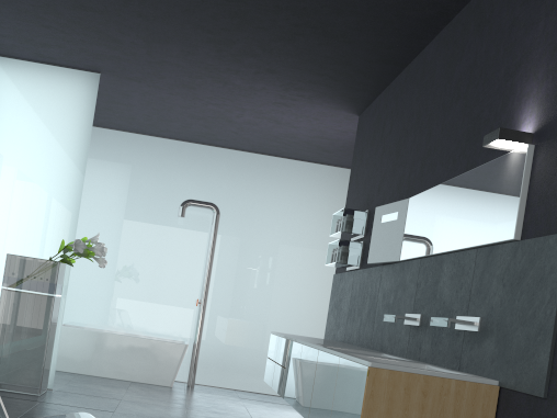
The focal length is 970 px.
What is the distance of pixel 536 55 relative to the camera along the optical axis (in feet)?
18.7

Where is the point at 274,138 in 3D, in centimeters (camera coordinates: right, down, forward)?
(-6, -100, 1422)

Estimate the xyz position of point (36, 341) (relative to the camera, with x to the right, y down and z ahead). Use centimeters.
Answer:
(-265, 145, 1051)

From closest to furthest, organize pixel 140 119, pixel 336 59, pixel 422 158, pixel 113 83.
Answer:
1. pixel 422 158
2. pixel 336 59
3. pixel 113 83
4. pixel 140 119

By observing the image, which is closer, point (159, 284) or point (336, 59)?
point (336, 59)

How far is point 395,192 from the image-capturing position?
8991 millimetres

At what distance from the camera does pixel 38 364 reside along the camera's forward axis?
1049cm

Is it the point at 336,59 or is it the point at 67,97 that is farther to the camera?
the point at 67,97

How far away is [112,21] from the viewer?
9.45 m

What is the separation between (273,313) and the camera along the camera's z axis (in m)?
15.4

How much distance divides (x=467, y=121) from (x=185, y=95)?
5.91 metres

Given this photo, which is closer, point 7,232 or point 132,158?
point 7,232

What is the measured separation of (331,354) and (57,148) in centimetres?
612

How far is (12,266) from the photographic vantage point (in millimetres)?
10560

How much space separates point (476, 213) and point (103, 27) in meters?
4.94

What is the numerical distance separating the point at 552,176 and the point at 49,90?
25.5 ft

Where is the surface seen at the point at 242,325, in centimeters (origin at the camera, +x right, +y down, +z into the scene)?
(-57, 185, 1536)

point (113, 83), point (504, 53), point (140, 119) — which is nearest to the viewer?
point (504, 53)

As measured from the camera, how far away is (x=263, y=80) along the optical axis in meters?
10.9

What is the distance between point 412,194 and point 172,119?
6.33 metres

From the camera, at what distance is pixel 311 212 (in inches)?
616

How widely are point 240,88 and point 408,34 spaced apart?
3292 millimetres

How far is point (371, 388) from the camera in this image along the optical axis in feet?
17.0
